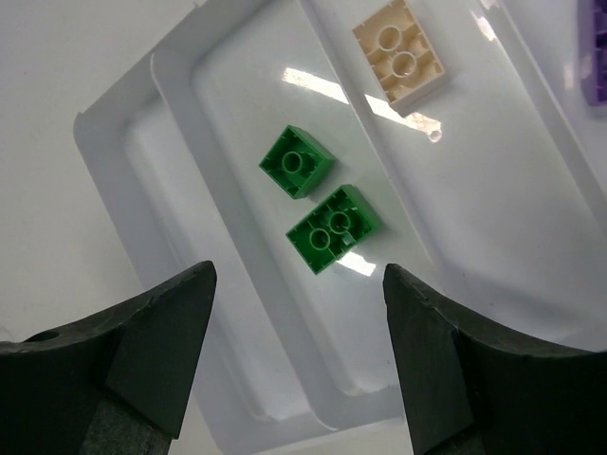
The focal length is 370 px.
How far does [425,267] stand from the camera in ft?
0.73

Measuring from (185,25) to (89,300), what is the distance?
0.26 m

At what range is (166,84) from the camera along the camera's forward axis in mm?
244

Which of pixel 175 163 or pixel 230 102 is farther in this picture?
pixel 175 163

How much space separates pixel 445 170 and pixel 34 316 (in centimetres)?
42.2

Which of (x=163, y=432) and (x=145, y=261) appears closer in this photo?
(x=163, y=432)

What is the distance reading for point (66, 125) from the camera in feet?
1.08

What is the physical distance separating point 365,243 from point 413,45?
11.4 cm

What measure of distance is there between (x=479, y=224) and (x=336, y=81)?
120mm

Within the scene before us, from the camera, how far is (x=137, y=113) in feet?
0.95

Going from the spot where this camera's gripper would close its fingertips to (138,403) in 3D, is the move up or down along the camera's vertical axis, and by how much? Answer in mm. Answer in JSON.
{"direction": "down", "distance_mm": 24}

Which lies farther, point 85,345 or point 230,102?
point 230,102

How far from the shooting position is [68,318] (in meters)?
0.36

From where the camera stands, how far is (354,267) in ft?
0.79

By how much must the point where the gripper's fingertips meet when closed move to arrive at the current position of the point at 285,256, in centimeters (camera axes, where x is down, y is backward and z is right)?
(0.3, -10.8, -1.2)

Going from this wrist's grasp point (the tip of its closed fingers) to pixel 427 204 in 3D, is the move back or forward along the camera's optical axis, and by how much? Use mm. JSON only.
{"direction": "forward", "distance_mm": 68}

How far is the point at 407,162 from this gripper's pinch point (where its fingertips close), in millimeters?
108

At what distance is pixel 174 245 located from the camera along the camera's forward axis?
0.965 feet

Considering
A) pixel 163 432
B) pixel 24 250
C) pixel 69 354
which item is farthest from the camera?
pixel 24 250

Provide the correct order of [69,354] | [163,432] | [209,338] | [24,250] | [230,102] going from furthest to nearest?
[24,250] → [209,338] → [230,102] → [163,432] → [69,354]

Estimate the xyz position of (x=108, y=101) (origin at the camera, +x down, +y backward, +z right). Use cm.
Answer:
(-8.8, -26.2, -14.4)

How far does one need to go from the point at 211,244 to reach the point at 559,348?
0.795ft

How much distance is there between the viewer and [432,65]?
7.44 inches

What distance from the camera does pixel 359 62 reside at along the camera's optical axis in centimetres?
22.1

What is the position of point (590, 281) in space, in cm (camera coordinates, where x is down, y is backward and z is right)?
(2.9, -19.1, 14.5)

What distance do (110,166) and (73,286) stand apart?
147 millimetres

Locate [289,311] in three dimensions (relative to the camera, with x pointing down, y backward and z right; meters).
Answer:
(0.057, -0.249, -0.014)
